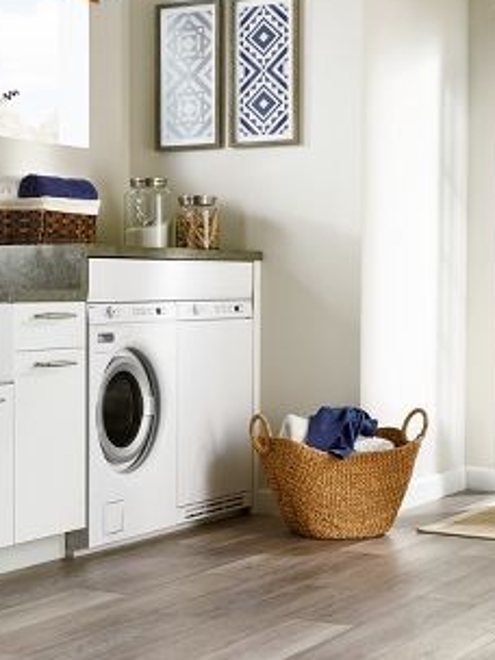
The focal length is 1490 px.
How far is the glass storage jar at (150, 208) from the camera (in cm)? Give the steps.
Edges: (148, 176), (146, 248)
True size ≈ 27.3 cm
Size in the image = sqrt((148 - 146)^2 + (248 - 176)^2) = 72 px
Depth = focal length * true size / size in the image = 1490 * 27.3 / 72 = 565.0 cm
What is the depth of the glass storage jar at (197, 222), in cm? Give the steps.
Edges: (197, 194), (197, 250)
True size ≈ 21.0 cm
Size in the image = 250 - 194 = 56 px
Depth = focal length * true size / size in the image = 1490 * 21.0 / 56 = 558.8 cm
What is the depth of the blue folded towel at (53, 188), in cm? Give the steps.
Edges: (17, 186), (97, 188)
True size ≈ 27.5 cm
Size in the image = sqrt((97 - 17)^2 + (188 - 186)^2) = 80 px
Depth = focal length * true size / size in the image = 1490 * 27.5 / 80 = 512.2 cm
